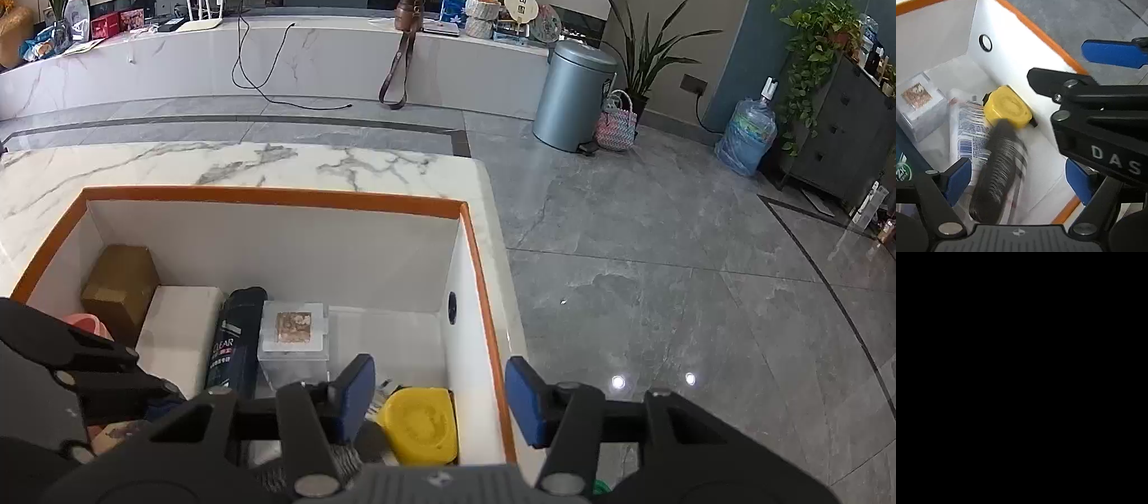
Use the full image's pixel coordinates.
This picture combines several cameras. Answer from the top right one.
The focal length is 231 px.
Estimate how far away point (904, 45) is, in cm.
20.8
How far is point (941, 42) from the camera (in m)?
0.248
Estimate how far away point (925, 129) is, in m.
0.216
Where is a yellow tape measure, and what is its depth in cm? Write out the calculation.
Position in the image: (1008, 108)
Edge pixels: (989, 94), (1020, 128)
Size in pixels = sqrt((1020 - 989)^2 + (128 - 94)^2) = 46 px
Real size ≈ 4.9 cm
Distance = focal length * real size / size in pixels = 231 * 4.9 / 46 = 24.6 cm
